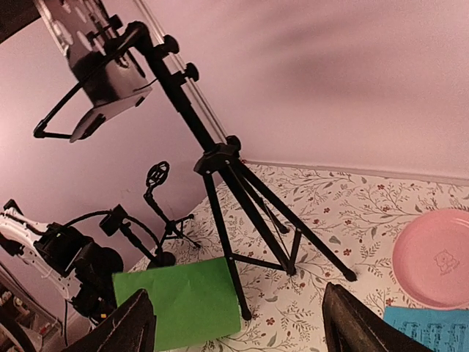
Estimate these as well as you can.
- how to center the jaws on the blue page @ [415, 322]? left or right, up or down, how much
In inches, please. Digits only. Positive means right and down.
= (+10.6, +8.8)
- what's the forward distance to the green page @ [193, 296] from the fingertips along the gripper's axis
In inches, please. Digits only.
= 7.4
- Which way must you shift to be aligned with the green page @ [193, 296]: left or right?
= left
- Tell me if the pink dish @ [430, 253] is further right than the fingers. Yes or no?
= Yes.
